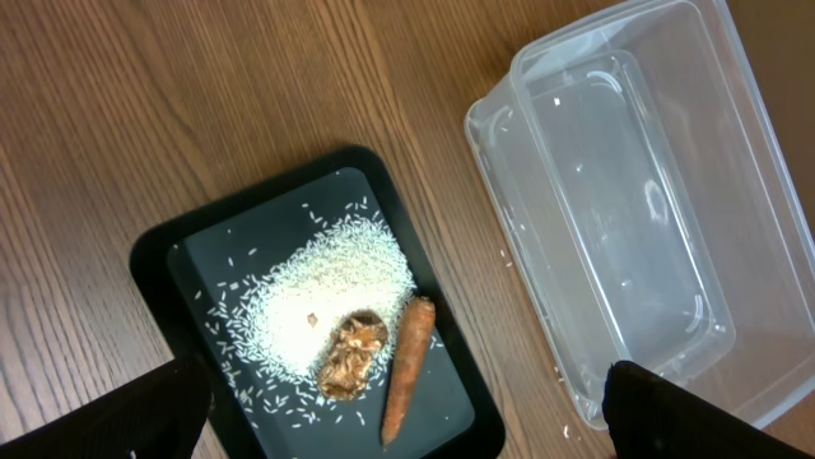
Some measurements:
Would it be wrong to say the part of the black tray at pixel (x=191, y=253) is in the right half of the picture?
=> yes
For someone standing in front of the camera and facing it, is the black tray at pixel (x=191, y=253) to their left or right?
=> right
